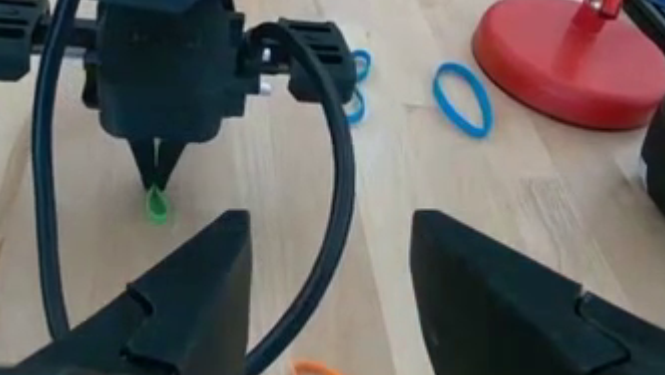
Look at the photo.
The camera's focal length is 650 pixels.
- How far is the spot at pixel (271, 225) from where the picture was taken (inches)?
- approximately 13.9 in
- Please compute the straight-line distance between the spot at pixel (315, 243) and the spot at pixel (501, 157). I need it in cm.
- approximately 15.4 cm
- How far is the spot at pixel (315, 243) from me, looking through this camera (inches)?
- approximately 13.8 in
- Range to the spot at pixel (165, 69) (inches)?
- approximately 9.3 in
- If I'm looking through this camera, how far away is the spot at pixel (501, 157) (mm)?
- approximately 435 mm
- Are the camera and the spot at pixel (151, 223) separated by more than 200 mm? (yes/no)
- yes
